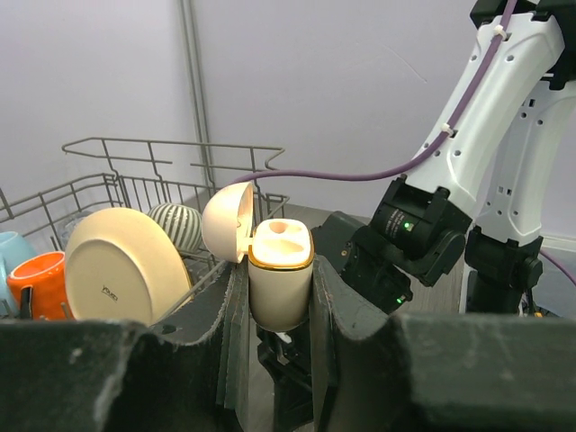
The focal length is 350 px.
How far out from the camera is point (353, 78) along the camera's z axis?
776 millimetres

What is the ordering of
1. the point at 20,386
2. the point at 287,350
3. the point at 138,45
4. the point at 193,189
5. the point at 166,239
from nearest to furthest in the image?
the point at 20,386 < the point at 287,350 < the point at 166,239 < the point at 138,45 < the point at 193,189

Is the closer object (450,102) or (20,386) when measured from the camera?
(20,386)

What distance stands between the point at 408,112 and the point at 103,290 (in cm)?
66.0

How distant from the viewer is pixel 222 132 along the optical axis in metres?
1.002

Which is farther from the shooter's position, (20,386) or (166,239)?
(166,239)

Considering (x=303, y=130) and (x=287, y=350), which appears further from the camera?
(x=303, y=130)

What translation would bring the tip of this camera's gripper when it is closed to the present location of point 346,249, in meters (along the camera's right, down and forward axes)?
(0.048, 0.007, 0.127)

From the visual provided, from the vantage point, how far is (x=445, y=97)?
70.7 centimetres

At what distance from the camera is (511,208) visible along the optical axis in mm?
425

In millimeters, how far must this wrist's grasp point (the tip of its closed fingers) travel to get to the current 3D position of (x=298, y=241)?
28

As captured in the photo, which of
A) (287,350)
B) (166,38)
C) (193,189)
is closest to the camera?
(287,350)

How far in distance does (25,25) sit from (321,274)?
0.741 metres

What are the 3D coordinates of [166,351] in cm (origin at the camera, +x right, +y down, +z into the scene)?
(-1.5, 1.6, 4.3)

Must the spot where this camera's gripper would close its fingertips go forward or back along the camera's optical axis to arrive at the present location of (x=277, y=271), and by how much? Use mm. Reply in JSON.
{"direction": "back", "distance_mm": 36}

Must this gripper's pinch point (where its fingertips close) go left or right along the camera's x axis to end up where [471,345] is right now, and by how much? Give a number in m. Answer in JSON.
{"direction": "right", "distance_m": 0.020}

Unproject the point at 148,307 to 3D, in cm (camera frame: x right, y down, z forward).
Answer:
(-14.5, 9.3, 36.5)

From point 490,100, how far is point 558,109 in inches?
4.81

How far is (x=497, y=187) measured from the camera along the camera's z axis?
1.419 feet

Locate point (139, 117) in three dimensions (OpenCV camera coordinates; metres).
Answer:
(-0.352, -0.236, 0.825)

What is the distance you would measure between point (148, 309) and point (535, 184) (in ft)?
1.490

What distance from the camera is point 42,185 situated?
0.654 metres

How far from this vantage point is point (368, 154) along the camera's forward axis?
0.824 m

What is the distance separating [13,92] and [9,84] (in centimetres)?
1.3

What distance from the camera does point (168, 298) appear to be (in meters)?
0.365

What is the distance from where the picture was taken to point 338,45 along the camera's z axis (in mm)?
765

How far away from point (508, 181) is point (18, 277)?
2.043 feet
